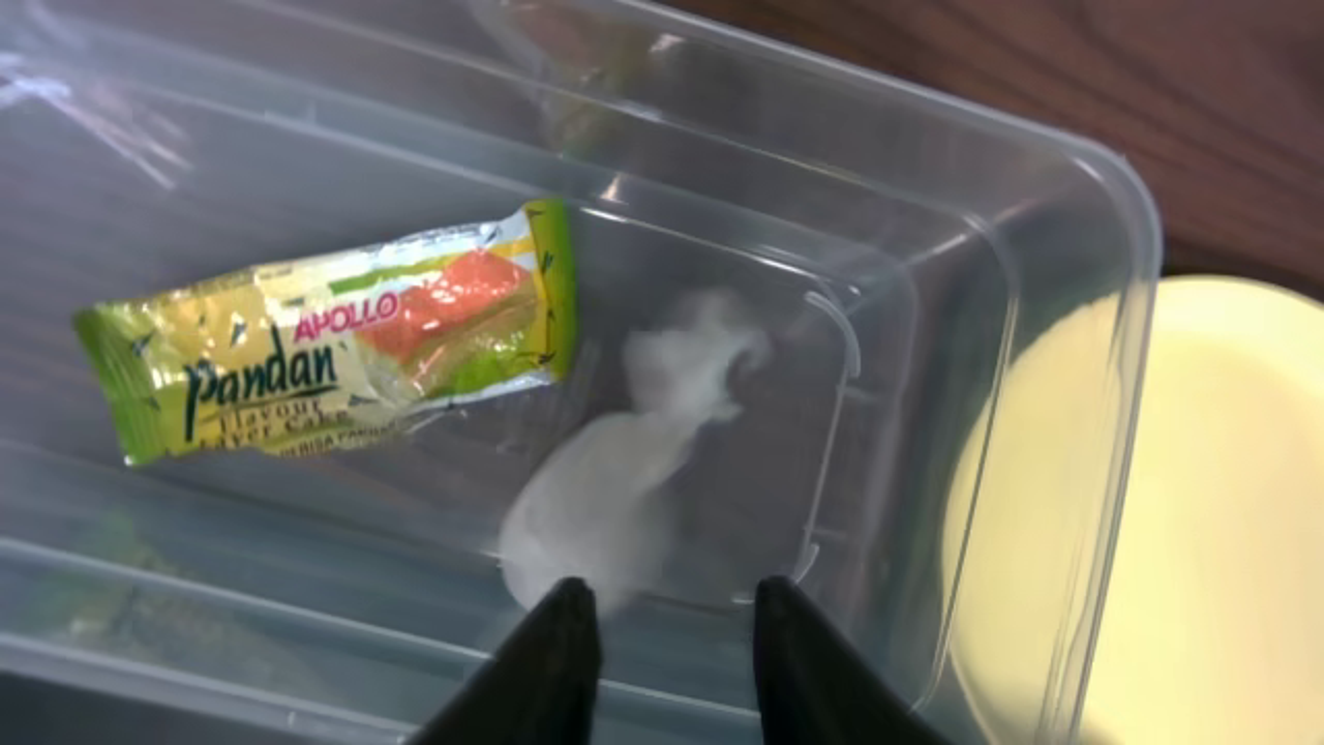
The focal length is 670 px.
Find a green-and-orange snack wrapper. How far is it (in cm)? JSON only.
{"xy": [342, 332], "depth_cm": 19.0}
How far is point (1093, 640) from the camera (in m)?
0.222
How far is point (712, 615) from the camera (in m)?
0.210
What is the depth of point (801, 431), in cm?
21.9
